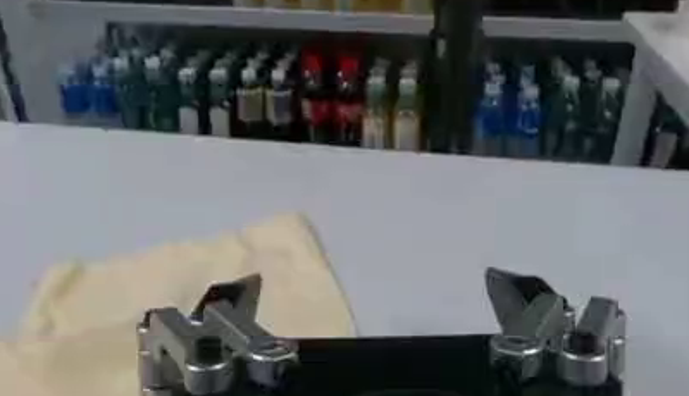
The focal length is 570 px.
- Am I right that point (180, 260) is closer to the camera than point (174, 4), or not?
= Yep
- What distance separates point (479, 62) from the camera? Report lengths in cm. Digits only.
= 110.5
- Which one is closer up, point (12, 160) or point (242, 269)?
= point (242, 269)
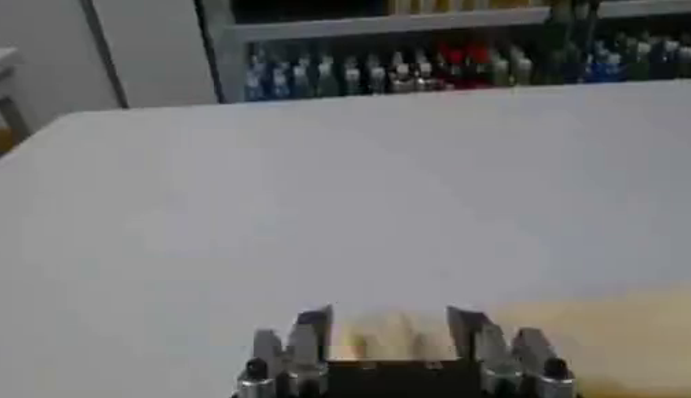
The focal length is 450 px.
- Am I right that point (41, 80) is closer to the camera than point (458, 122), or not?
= Nope
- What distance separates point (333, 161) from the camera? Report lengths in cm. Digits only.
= 45.2
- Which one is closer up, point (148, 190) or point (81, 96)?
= point (148, 190)
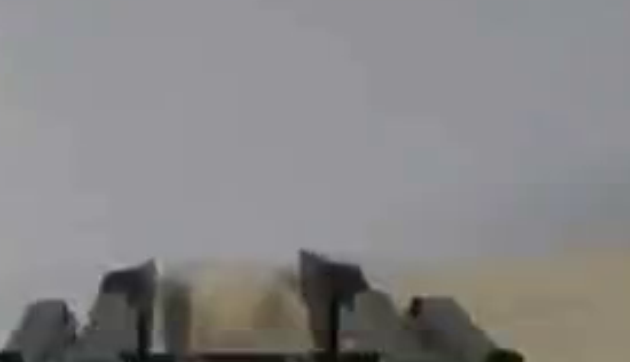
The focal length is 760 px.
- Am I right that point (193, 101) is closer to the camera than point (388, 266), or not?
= Nope
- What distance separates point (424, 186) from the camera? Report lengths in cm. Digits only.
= 27.4
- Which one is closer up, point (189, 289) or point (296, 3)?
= point (189, 289)
